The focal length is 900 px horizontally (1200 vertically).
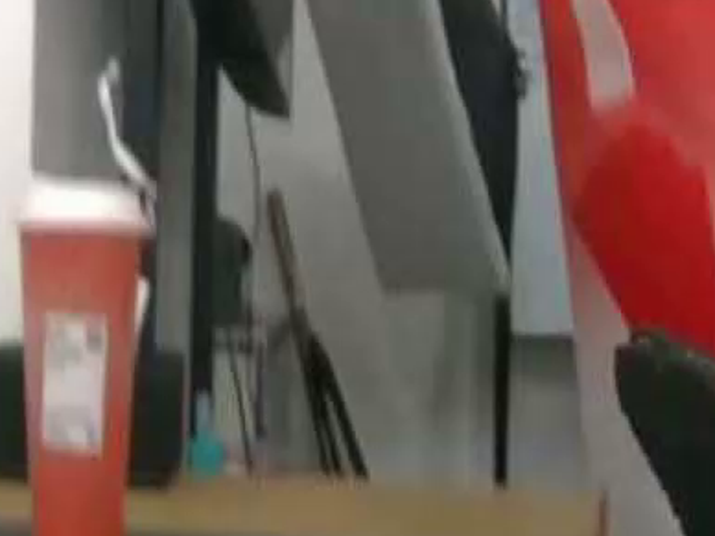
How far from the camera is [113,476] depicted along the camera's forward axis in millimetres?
546

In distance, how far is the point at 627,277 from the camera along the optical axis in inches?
17.77

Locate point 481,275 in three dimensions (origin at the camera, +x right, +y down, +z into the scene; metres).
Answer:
(0.250, 0.012, 1.972)

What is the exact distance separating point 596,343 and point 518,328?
2.612 m

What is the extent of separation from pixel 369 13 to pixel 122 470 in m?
1.488

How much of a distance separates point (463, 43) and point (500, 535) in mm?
1234

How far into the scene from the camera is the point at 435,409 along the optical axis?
131.38 inches

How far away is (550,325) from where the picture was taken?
307.1cm

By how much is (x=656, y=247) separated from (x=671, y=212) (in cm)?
1.5

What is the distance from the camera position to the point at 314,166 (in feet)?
10.772

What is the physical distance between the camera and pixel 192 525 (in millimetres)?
713

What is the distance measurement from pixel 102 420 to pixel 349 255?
277.7cm

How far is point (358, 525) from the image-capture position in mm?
761

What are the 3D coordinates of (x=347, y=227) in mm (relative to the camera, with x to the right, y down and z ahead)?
(-50, -110, 3300)

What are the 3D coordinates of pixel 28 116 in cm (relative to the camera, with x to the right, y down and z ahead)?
(-36.0, -12.5, 93.4)

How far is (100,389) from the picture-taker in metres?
0.534

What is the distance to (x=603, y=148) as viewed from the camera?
1.477ft
